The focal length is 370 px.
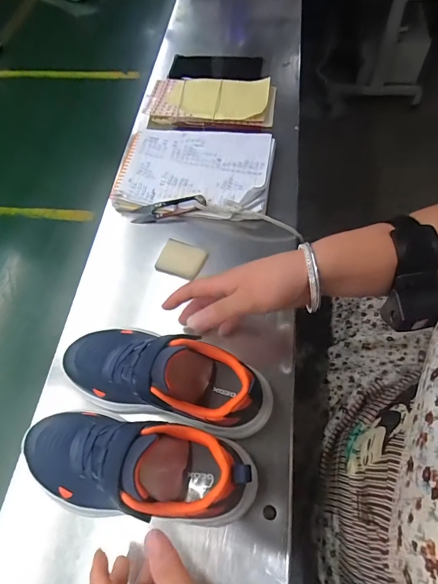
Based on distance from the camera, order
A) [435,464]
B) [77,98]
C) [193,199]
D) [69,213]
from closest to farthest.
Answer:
[435,464]
[193,199]
[69,213]
[77,98]

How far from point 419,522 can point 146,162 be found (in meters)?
0.517

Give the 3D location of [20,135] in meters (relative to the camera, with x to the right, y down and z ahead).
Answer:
(-0.435, -0.343, 0.816)

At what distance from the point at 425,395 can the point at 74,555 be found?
12.72 inches

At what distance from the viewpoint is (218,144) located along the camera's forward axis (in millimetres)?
537

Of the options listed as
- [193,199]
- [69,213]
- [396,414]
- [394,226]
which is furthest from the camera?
[69,213]

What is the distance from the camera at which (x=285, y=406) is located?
37.7 cm

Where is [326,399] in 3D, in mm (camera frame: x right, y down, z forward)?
(141, 140, 486)

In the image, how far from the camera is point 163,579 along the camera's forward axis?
9.42 inches

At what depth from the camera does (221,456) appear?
0.285m

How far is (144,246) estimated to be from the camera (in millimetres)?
484

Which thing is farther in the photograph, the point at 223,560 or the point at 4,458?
the point at 4,458

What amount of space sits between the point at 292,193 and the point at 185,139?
0.183 metres

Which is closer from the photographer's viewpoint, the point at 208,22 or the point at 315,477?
the point at 315,477

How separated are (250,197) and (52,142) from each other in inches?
23.01

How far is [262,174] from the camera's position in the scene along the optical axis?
508 mm

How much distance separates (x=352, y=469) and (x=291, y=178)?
36.8 cm

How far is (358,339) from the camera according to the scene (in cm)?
50.4

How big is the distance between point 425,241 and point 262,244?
0.214m

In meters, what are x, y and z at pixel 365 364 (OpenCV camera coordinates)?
(0.196, 0.097, 0.496)

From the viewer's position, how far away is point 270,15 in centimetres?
81.7

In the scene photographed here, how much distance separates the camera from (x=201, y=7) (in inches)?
31.36
